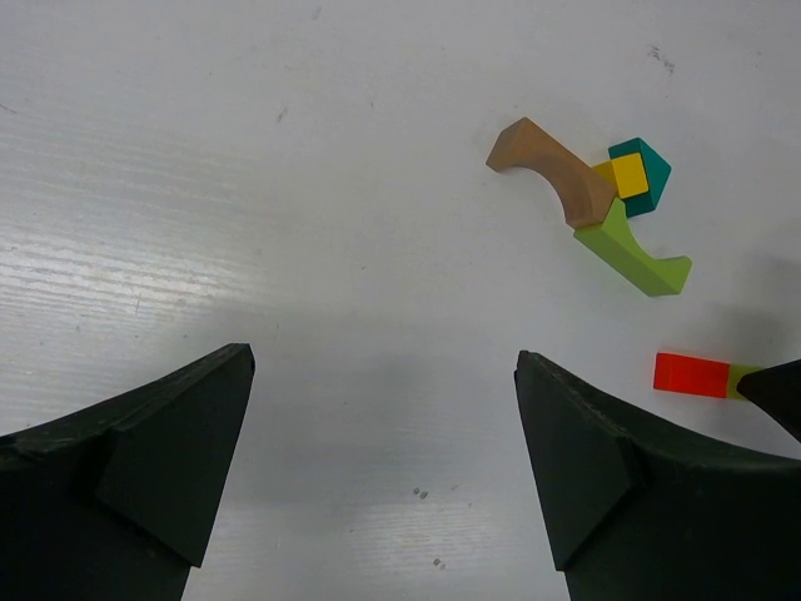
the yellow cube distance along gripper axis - 17 centimetres
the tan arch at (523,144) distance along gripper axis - 16 centimetres
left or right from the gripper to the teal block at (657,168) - right
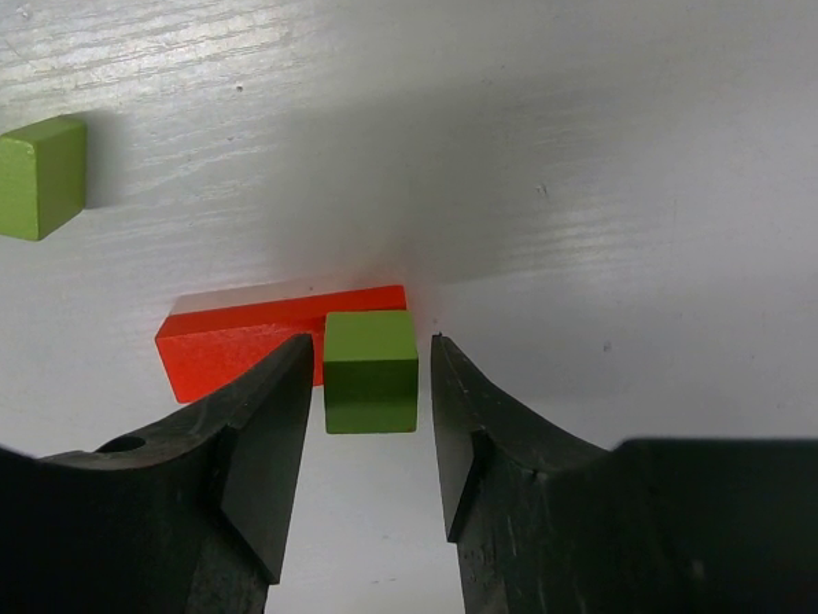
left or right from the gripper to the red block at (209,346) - left
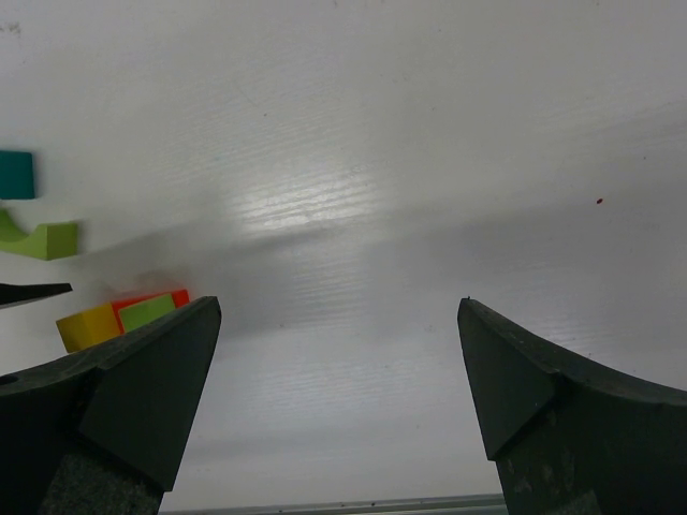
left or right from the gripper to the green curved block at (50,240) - left
